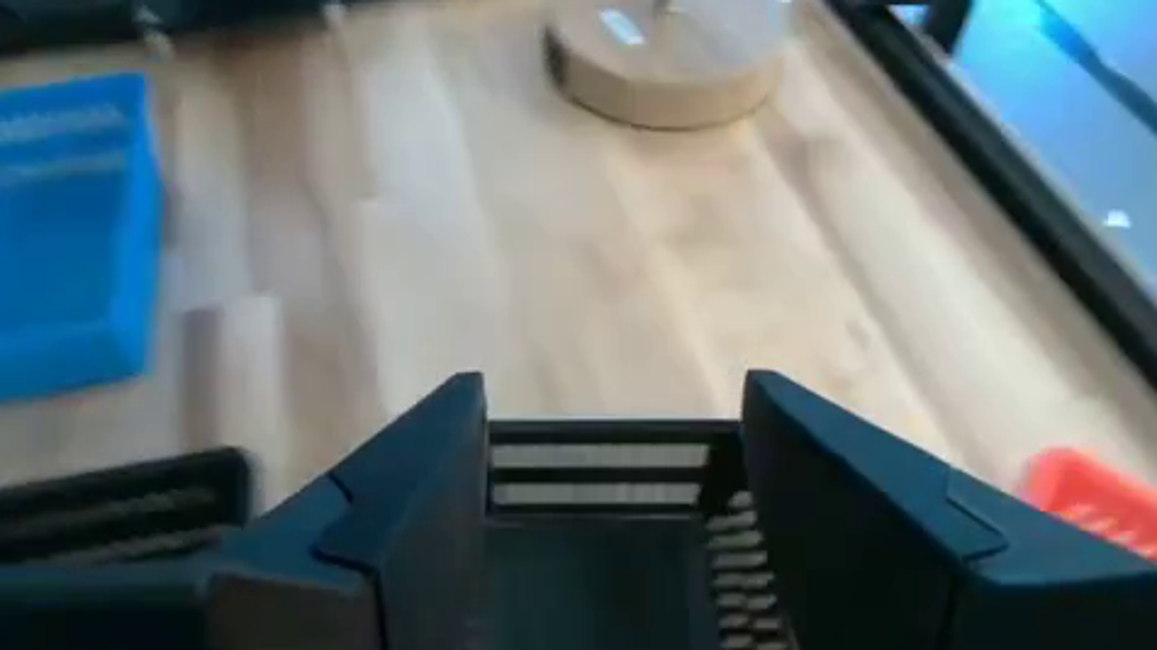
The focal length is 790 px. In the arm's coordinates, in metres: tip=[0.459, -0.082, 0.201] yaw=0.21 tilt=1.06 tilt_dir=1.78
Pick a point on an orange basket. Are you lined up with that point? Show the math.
Orange basket: pixel (1094, 497)
Spot straight below the gripper: below the picture
Error right in the picture ≈ 0.172 m
Error up in the picture ≈ 0.056 m
Picture right, in the arm's axes = (cos(yaw), sin(yaw)) = (cos(0.21), sin(0.21)) = (0.978, 0.208)
Picture up, in the arm's axes = (-sin(yaw), cos(yaw)) = (-0.208, 0.978)
Move = error right × picture right + error up × picture up = 0.172 × (0.978, 0.208) + 0.056 × (-0.208, 0.978) = (0.157, 0.091) m
Target = tip + move = (0.459, -0.082) + (0.157, 0.091) = (0.616, 0.009) m
Distance to move = √(0.157² + 0.091²) = 0.181 m
Lined up (within 0.02 m)? 0.181 ≥ 0.02, so no
